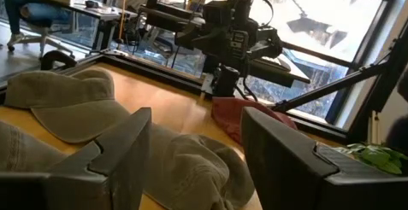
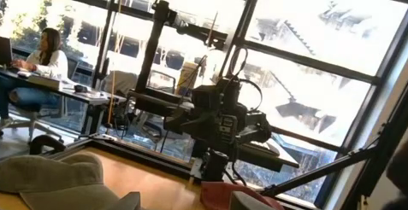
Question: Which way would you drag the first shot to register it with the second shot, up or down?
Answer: down

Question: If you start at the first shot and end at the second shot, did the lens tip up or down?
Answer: up

